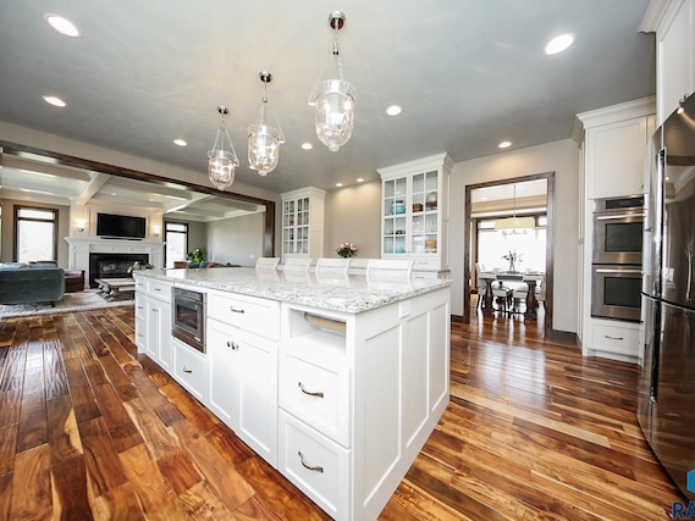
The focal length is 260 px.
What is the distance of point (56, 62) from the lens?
78.4 inches

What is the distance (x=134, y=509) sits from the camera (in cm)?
100

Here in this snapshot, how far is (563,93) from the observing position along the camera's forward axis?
2.52 m

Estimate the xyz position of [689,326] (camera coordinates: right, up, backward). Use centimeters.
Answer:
(139, -27, -114)

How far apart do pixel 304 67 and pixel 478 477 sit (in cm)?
288

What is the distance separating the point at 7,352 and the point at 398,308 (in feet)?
13.3

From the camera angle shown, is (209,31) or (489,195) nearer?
(209,31)

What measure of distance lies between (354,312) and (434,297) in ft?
2.61

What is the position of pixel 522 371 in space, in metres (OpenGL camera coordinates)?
(1.57, -1.01, -2.44)

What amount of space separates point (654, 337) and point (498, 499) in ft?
3.78

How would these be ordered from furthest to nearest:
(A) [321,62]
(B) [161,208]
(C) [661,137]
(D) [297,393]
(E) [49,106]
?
(B) [161,208]
(E) [49,106]
(A) [321,62]
(C) [661,137]
(D) [297,393]

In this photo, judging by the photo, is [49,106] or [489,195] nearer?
[49,106]

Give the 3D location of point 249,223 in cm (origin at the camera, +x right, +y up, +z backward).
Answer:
(-346, 126, -892)

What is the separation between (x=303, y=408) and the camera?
1.06 meters

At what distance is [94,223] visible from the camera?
7.36 m

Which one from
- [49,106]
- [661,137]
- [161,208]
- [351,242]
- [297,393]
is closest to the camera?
[297,393]

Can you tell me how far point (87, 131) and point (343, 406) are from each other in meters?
4.45

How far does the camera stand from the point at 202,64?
202 cm

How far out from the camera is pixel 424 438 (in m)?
1.47

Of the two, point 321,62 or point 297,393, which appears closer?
point 297,393

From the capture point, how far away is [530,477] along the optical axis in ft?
4.17

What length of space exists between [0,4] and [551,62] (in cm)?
377

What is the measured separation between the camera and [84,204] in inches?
283
